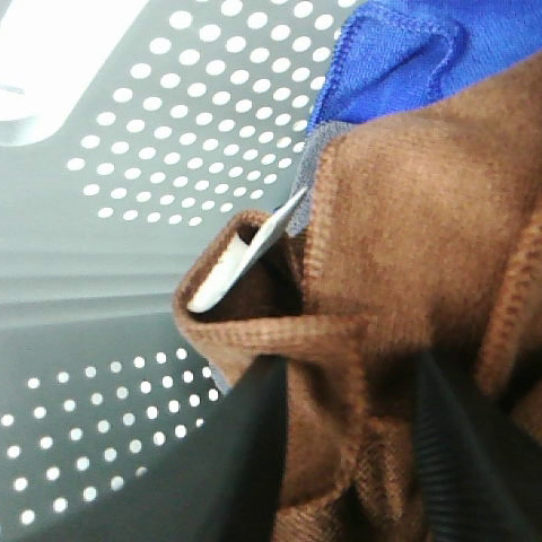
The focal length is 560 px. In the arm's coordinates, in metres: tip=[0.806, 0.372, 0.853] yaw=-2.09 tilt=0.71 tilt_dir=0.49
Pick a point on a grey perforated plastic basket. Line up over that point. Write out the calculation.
Grey perforated plastic basket: pixel (183, 136)
Spot straight below the gripper: (347, 392)
Error right in the image ≈ -0.096 m
Error up in the image ≈ 0.069 m
Image right, in the arm's axes = (cos(yaw), sin(yaw)) = (cos(-2.09), sin(-2.09)) = (-0.496, -0.868)
Image up, in the arm's axes = (-sin(yaw), cos(yaw)) = (0.868, -0.496)
Move = error right * image right + error up * image up = -0.096 * (-0.496, -0.868) + 0.069 * (0.868, -0.496) = (0.108, 0.049) m
New position = tip + move = (0.806, 0.372) + (0.108, 0.049) = (0.914, 0.421) m
Length of the move = sqrt(0.108^2 + 0.049^2) = 0.119 m
Lined up to begin with (within 0.02 m)? 0.119 >= 0.02, so no
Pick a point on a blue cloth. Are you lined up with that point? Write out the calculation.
Blue cloth: pixel (407, 53)
Spot straight below the gripper: (347, 392)
Error right in the image ≈ -0.026 m, after correcting for the viewing angle (in raw pixels, the point is right of the landing spot)
Error up in the image ≈ 0.097 m
Image right, in the arm's axes = (cos(yaw), sin(yaw)) = (cos(-2.09), sin(-2.09)) = (-0.496, -0.868)
Image up, in the arm's axes = (-sin(yaw), cos(yaw)) = (0.868, -0.496)
Move = error right * image right + error up * image up = -0.026 * (-0.496, -0.868) + 0.097 * (0.868, -0.496) = (0.097, -0.026) m
New position = tip + move = (0.806, 0.372) + (0.097, -0.026) = (0.903, 0.346) m
Length of the move = sqrt(0.097^2 + (-0.026)^2) = 0.100 m
Lined up (within 0.02 m)? 0.100 >= 0.02, so no
